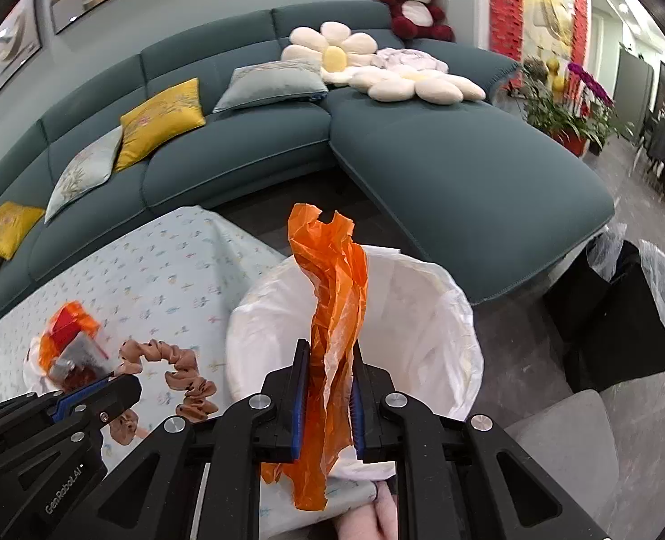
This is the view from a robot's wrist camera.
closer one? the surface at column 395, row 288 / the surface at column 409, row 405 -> the surface at column 409, row 405
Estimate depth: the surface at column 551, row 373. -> 60.3 cm
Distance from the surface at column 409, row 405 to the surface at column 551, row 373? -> 87.2 cm
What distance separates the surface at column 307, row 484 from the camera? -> 8.9 cm
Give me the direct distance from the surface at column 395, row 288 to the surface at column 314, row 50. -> 132.5 cm
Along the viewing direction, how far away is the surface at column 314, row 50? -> 106.1 cm
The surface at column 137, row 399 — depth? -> 11.9 cm
